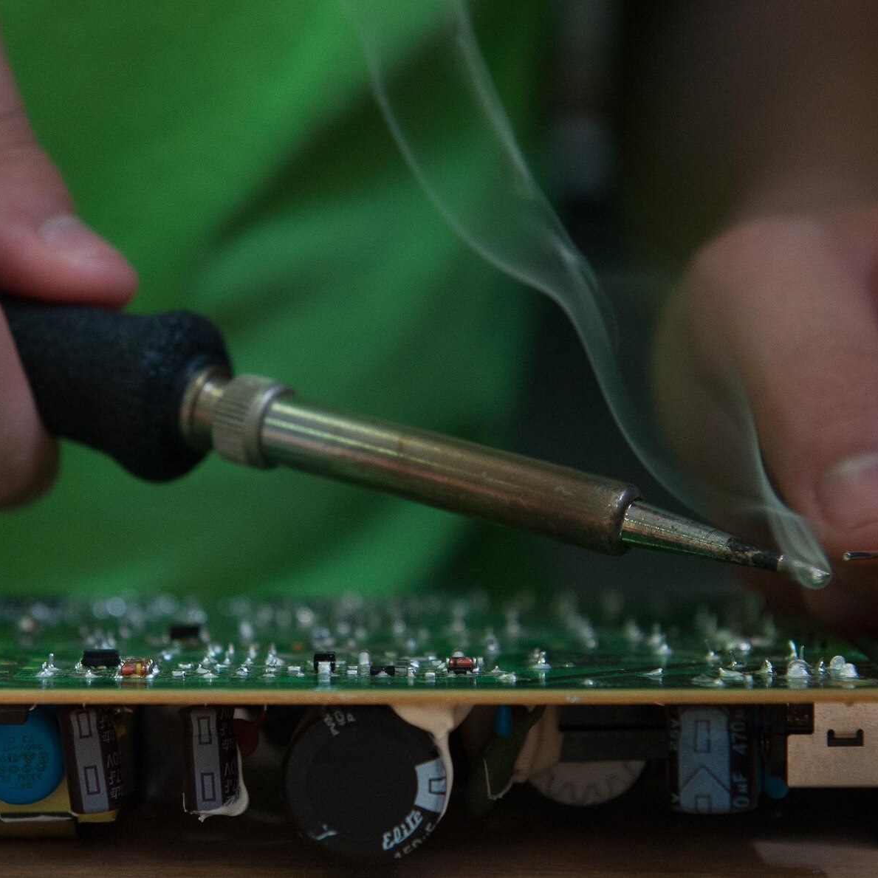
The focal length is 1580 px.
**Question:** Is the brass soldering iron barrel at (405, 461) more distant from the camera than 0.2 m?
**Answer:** Yes

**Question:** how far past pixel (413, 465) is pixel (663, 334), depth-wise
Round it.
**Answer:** Around 0.05 m

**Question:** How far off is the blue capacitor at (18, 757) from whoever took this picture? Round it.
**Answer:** Around 0.21 m

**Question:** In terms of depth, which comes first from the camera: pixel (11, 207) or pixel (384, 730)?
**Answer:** Pixel (384, 730)

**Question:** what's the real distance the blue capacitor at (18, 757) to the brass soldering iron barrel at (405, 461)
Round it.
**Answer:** Around 0.07 m

